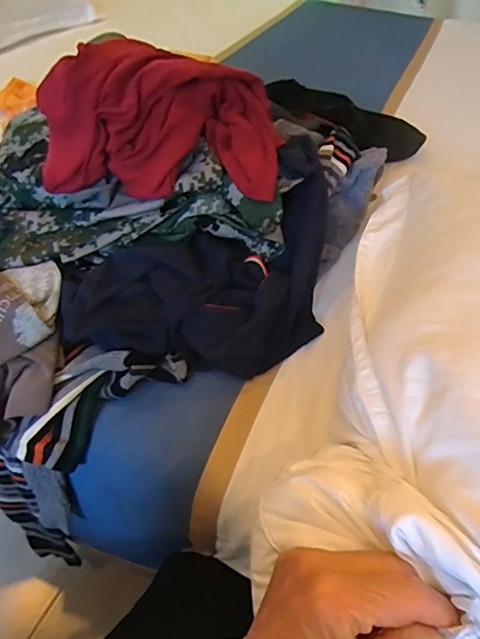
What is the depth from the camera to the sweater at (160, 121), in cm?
55.4
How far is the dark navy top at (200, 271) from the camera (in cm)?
56.9
